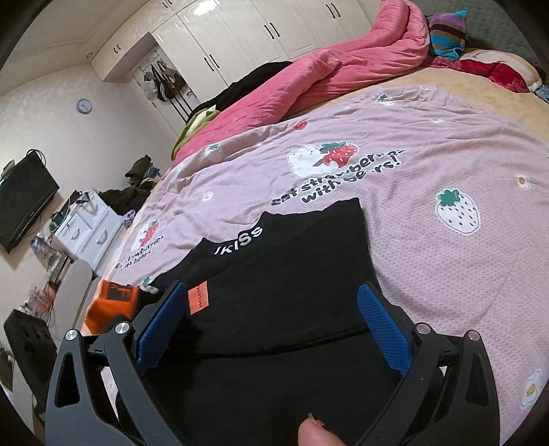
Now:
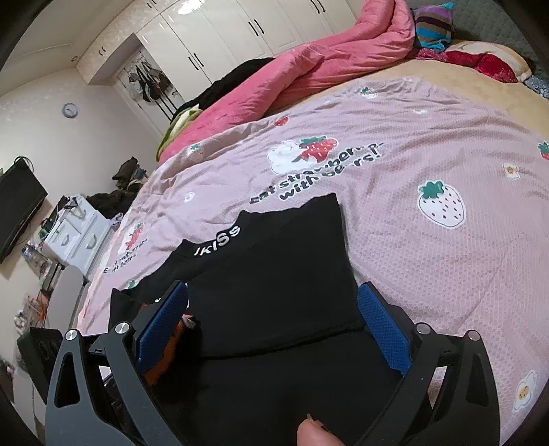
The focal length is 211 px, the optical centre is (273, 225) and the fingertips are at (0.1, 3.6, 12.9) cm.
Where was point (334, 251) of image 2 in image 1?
[356, 254]
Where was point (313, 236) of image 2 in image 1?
[336, 239]
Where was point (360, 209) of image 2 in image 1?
[381, 214]
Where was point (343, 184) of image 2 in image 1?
[365, 189]
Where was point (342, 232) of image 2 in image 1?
[365, 235]
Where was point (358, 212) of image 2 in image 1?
[379, 217]
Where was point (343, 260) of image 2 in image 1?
[367, 262]
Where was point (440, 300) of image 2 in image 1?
[457, 302]
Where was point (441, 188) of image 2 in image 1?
[457, 196]
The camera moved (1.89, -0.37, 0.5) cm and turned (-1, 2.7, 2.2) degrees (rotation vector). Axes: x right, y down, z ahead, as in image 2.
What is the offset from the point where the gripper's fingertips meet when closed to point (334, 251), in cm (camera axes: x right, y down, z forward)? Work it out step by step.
In image 1: (356, 254)
Lens distortion: too large to triangulate
Depth by eye ~ 21.6 cm
Right of the camera ~ 6.5 cm
Down from the camera ~ 2.8 cm
From the fingertips = (right, down, depth) - fingertips = (6.5, 2.8, 21.6) - (0.1, 3.6, 12.9) = (6.4, -0.8, 8.7) cm
Would the fingertips close on that exact spot? no
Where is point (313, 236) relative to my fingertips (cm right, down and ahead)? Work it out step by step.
In image 1: (336, 239)
Lens distortion: too large to triangulate
Depth by eye ~ 24.2 cm
Right of the camera = (x - centre x) * depth / focal length = (313 - 273) * 24.2 / 211 = 4.6 cm
Down from the camera = (y - centre y) * depth / focal length = (236 - 225) * 24.2 / 211 = 1.3 cm
From the fingertips = (right, down, depth) - fingertips = (4.6, 1.3, 24.2) - (0.1, 3.6, 12.9) = (4.5, -2.3, 11.3) cm
Would the fingertips close on that exact spot? no
